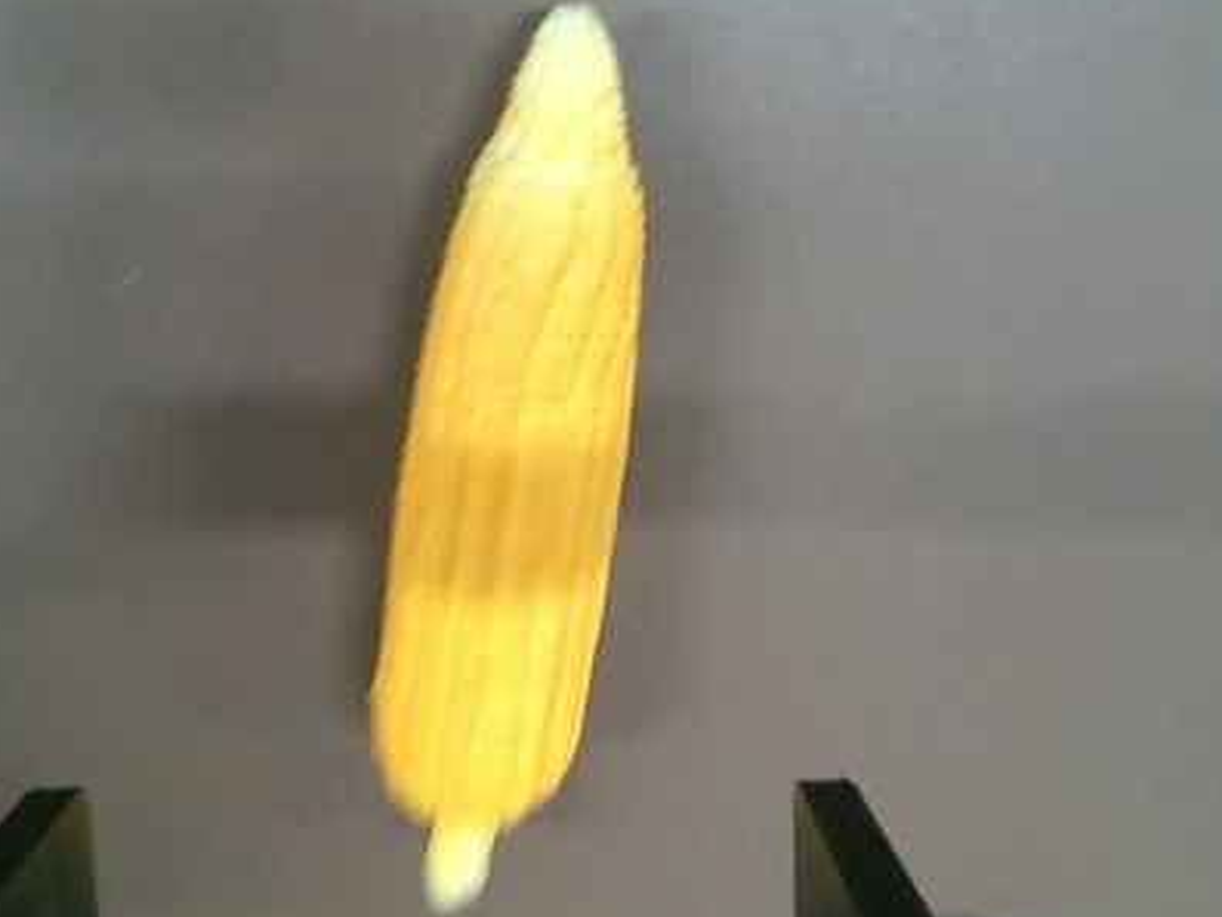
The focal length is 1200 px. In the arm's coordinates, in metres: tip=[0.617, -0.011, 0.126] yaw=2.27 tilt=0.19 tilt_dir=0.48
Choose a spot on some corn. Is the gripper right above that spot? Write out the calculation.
Corn: at (513, 452)
Going straight down, the gripper lands at: (484, 539)
Error right in the image ≈ 0.007 m
Error up in the image ≈ 0.019 m
Image right, in the arm's axes = (cos(yaw), sin(yaw)) = (cos(2.27), sin(2.27)) = (-0.644, 0.765)
Image up, in the arm's axes = (-sin(yaw), cos(yaw)) = (-0.765, -0.644)
Move = error right × image right + error up × image up = 0.007 × (-0.644, 0.765) + 0.019 × (-0.765, -0.644) = (-0.019, -0.007) m
Target = tip + move = (0.617, -0.011) + (-0.019, -0.007) = (0.598, -0.018) m
Distance to move = √((-0.019)² + (-0.007)²) = 0.02025 m
Lined up (within 0.02 m)? 0.02025 ≥ 0.02, so no
